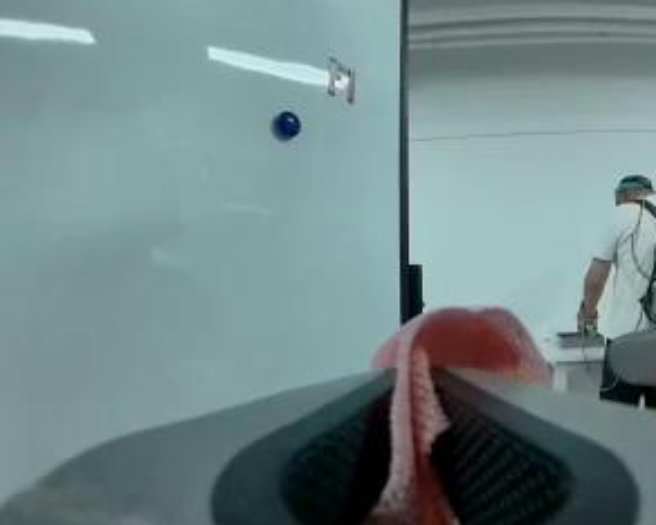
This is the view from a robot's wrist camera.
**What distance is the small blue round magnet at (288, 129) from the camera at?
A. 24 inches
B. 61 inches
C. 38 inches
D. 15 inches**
D

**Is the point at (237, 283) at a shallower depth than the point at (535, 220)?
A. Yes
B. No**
A

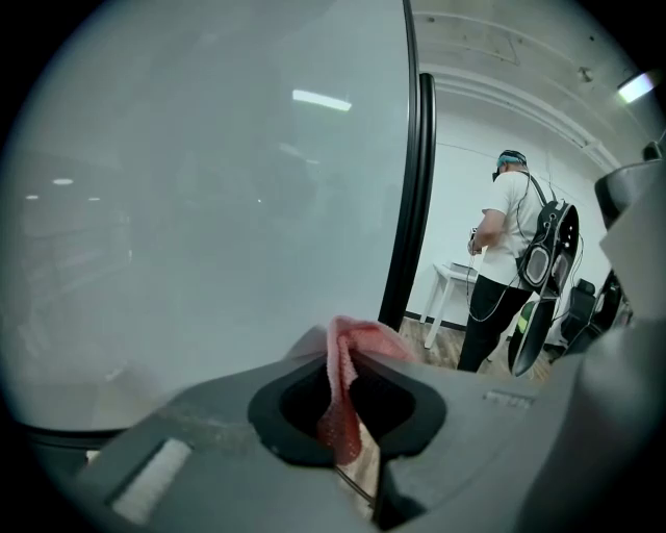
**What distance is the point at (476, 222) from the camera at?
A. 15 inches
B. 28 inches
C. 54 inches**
C

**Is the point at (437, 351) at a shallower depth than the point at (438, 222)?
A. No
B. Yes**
B

